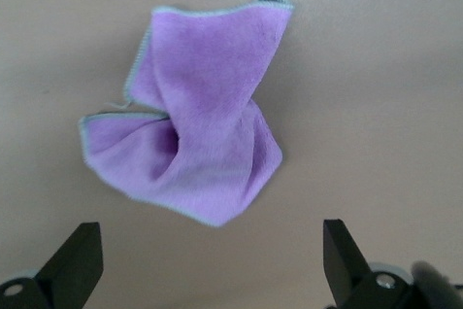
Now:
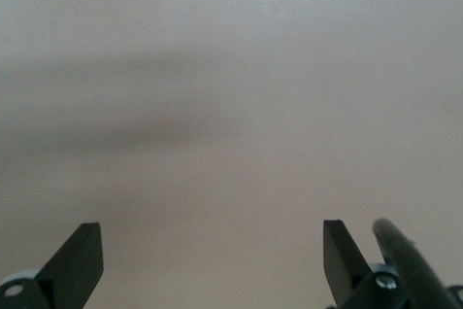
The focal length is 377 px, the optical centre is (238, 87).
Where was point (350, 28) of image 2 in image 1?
[332, 146]
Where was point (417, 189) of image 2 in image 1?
out of view
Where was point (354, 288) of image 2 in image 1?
on the gripper
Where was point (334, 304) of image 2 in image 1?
on the gripper
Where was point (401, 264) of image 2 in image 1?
on the gripper
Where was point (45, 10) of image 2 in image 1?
out of view
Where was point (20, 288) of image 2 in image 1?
on the gripper
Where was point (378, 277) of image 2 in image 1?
on the gripper
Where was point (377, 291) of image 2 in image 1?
on the gripper
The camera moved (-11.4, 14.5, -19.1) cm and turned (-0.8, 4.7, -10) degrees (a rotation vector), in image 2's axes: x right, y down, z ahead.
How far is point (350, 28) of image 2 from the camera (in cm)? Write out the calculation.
Match in image 1: (332, 146)
Lens distortion: small
Corrected for the turn = (332, 146) rotated by (0.8, -4.7, 10) degrees = (289, 152)
Shift in y = 152 - 28 = 124 px
Pixels from centre = 152 - 87 = 65 px
Depth = (focal length * move down - pixels from centre * move ahead) / shift = (377 * 14.5 - 65 * (-19.1)) / 124 = (5466.5 - (-1241.5)) / 124 = 6708 / 124 = 54.1 cm
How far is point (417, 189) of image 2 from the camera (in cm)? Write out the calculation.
Match in image 1: out of view, so can't triangulate
Depth ~ 58.9 cm
